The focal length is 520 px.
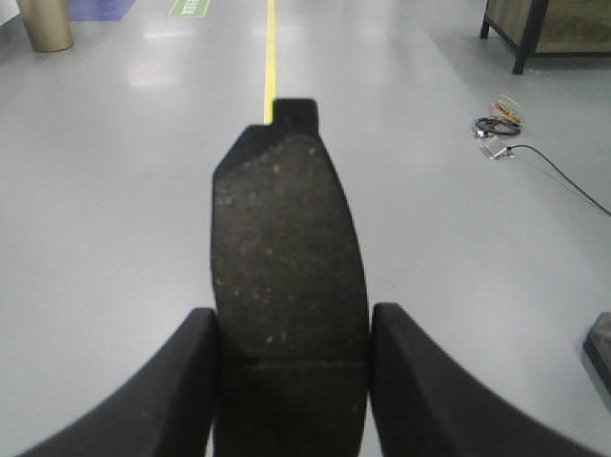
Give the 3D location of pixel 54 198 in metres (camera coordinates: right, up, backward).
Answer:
(-0.915, 0.112, -1.875)

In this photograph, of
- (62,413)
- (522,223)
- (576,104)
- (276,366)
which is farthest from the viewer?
(576,104)

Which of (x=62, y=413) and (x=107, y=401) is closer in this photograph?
(x=107, y=401)

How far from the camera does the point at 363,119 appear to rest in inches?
94.90

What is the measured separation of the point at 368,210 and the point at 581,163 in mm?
935

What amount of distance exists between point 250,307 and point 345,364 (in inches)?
0.97

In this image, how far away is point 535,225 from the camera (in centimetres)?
177.6

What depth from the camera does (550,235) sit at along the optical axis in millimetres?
1735

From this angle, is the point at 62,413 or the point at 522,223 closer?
the point at 62,413

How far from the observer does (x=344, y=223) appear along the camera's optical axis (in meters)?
0.121

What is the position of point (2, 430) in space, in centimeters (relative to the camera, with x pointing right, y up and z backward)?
(-67.8, -45.2, -116.8)

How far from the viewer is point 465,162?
209.7cm

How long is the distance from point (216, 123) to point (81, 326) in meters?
1.224

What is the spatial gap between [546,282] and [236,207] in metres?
1.621

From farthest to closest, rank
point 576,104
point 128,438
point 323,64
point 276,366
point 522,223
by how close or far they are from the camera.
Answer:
1. point 323,64
2. point 576,104
3. point 522,223
4. point 276,366
5. point 128,438

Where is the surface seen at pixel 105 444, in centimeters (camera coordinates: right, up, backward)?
(-2.5, -2.8, -6.7)

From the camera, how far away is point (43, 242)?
1.681 m

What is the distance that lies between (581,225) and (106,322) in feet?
5.047

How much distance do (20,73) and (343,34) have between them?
1.976m

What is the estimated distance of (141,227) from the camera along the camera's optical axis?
1735 mm

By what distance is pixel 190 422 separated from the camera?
0.091 meters

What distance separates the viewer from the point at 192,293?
149.8cm

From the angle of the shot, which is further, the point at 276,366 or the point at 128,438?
the point at 276,366
